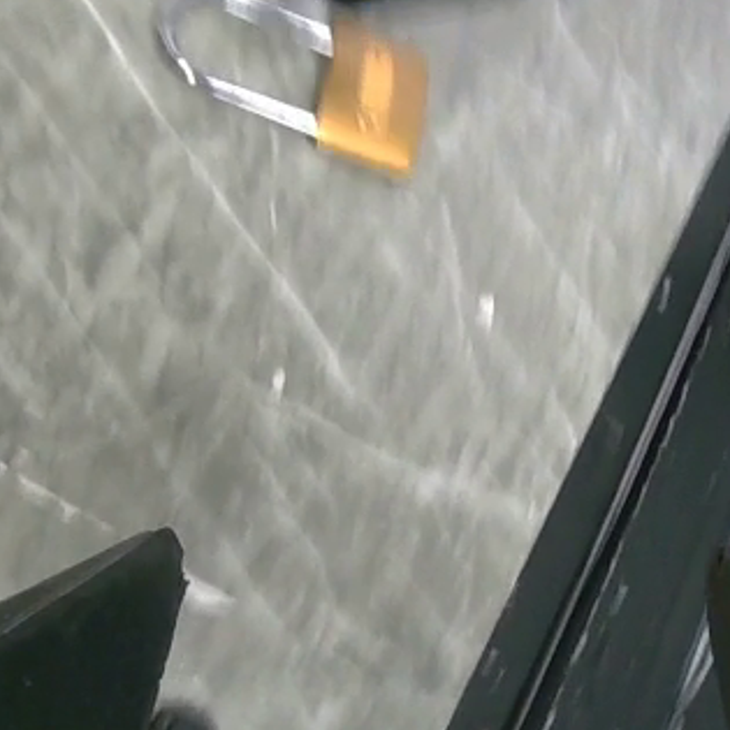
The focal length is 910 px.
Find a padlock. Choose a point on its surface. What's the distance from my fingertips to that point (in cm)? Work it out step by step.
Where the fingertips would meet: pixel (442, 561), depth ≈ 14.9 cm
Padlock: pixel (367, 121), depth ≈ 38.6 cm
Forward = object depth − fingertip depth = 38.6 − 14.9 = 23.7 cm
Right of the fingertips ≈ -4.2 cm
Down from the fingertips ≈ -15.9 cm
Straight-line distance = √(forward² + right² + down²) = √(23.7² + (-4.2)² + (-15.9)²) = 28.8 cm
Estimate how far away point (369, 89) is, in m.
0.389
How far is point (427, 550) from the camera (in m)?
0.382
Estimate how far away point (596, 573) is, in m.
0.425
